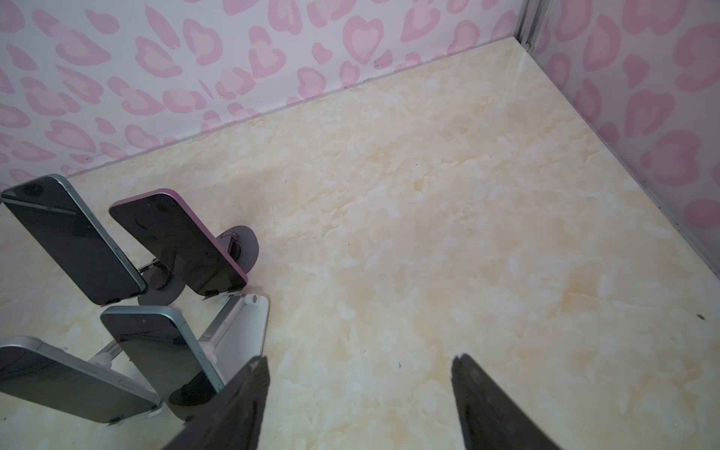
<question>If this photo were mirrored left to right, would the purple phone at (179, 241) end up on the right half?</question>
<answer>yes</answer>
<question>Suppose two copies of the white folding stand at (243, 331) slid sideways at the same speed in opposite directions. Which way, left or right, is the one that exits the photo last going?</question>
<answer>right</answer>
